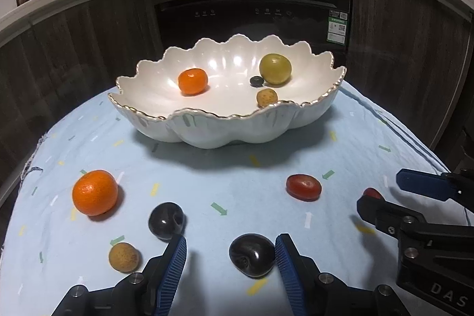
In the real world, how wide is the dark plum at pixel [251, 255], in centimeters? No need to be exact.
3 centimeters
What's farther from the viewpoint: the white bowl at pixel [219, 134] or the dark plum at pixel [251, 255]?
The white bowl
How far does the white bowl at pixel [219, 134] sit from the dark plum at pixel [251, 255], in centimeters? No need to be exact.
9 centimeters
